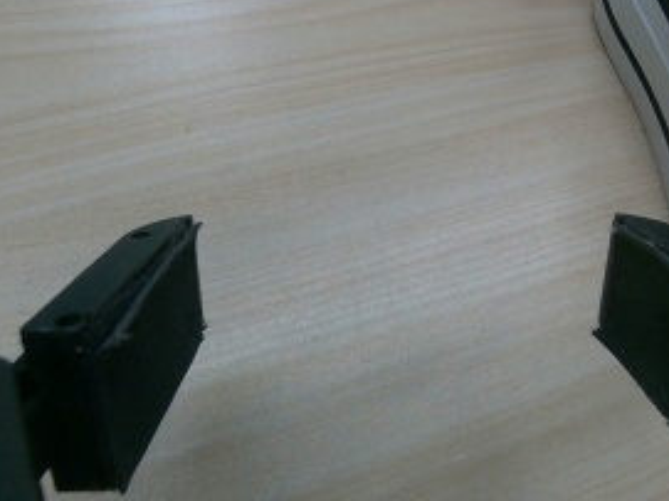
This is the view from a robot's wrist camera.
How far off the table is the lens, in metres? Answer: 0.127 metres
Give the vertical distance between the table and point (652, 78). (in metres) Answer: 0.016 metres
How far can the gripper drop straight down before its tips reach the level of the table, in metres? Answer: 0.030 metres
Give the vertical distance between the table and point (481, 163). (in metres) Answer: 0.000 metres
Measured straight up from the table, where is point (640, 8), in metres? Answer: 0.024 metres
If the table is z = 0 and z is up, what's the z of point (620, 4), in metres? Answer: 0.018 metres
